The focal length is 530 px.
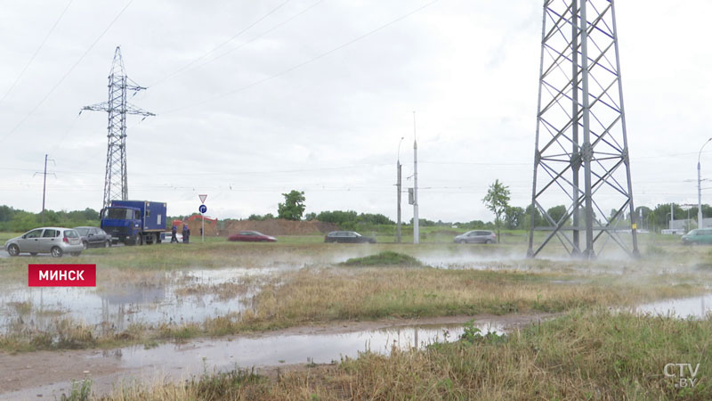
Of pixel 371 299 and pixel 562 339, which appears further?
pixel 371 299

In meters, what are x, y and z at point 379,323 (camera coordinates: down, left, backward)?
(2.46, -0.47, -10.50)

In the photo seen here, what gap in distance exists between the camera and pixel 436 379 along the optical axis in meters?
5.95

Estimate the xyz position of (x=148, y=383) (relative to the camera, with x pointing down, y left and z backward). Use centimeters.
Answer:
(210, 238, -604)

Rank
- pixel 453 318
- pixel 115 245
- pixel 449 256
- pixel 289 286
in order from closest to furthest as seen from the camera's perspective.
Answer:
1. pixel 453 318
2. pixel 289 286
3. pixel 449 256
4. pixel 115 245

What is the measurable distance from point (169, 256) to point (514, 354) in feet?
78.5

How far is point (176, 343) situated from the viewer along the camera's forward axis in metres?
8.56

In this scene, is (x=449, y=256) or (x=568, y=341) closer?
(x=568, y=341)

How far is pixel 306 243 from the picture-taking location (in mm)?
46469

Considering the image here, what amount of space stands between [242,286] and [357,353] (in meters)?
8.52

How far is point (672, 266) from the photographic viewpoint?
23.2m

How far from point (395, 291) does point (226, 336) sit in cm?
553

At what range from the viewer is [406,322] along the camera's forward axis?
10.7 meters

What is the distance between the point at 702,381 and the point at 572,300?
22.4ft

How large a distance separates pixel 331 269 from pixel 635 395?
1708 centimetres

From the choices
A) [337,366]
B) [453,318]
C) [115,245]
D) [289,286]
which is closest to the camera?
[337,366]

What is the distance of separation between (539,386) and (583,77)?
75.3 feet

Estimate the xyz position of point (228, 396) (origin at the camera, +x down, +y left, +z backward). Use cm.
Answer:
(210, 137, -564)

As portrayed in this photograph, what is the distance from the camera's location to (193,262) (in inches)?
995

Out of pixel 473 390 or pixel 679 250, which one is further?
pixel 679 250

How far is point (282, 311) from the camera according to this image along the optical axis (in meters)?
11.1

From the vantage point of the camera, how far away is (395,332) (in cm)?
960

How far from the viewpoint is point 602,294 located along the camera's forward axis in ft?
43.6
